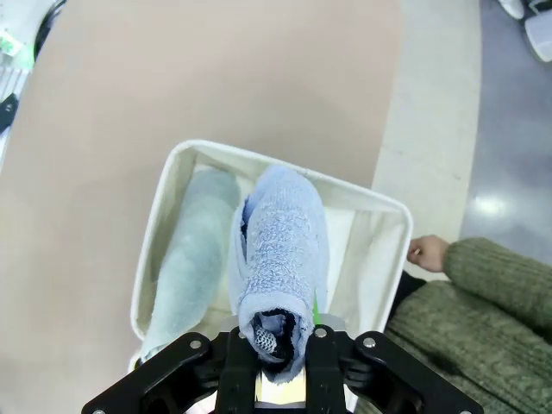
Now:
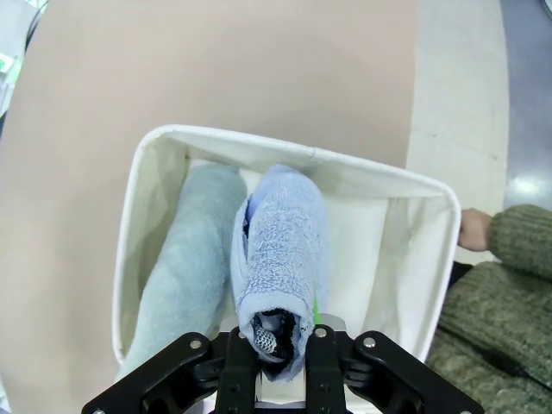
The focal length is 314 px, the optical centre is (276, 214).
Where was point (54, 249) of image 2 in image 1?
[61, 232]
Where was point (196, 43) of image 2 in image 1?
[207, 61]
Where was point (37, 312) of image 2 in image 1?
[37, 290]
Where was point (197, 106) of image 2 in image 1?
[204, 118]
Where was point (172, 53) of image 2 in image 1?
[185, 68]
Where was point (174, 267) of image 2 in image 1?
[189, 253]
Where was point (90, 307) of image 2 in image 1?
[91, 286]
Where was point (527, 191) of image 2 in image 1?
[487, 210]
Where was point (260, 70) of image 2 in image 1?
[260, 93]
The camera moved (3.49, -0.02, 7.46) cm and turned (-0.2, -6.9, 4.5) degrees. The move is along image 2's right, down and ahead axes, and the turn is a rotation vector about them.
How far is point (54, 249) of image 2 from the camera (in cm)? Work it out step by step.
In image 1: (61, 232)
Lens distortion: too large to triangulate
Estimated depth ≈ 35.3 cm
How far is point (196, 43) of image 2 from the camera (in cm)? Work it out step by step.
In image 1: (207, 61)
Lens distortion: too large to triangulate
Estimated depth ≈ 35.6 cm
